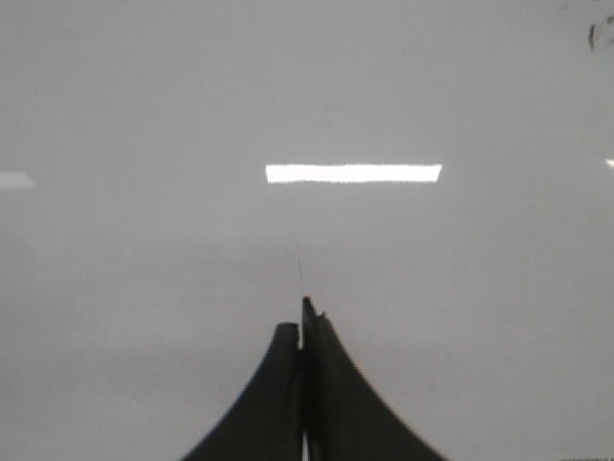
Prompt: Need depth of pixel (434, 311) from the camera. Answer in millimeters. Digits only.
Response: 315

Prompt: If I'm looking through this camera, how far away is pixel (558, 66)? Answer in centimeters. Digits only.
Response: 31.1

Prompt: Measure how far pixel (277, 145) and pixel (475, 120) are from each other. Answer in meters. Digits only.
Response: 0.118

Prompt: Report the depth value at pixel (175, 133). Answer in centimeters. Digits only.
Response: 31.1

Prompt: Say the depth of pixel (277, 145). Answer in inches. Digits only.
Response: 12.2

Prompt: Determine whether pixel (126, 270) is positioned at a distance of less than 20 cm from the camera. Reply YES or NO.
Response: NO

